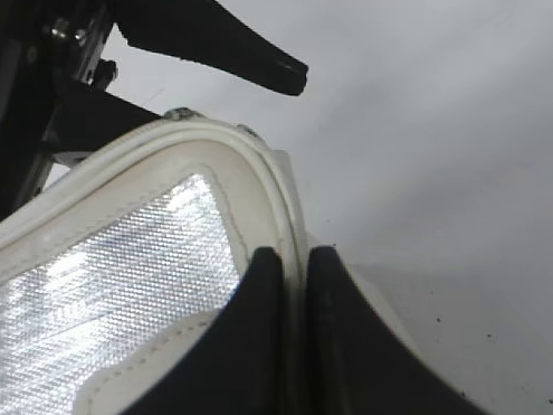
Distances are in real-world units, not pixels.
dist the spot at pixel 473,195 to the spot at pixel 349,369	0.185 m
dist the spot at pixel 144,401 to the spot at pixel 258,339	0.020 m
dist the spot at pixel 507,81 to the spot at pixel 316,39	0.118 m
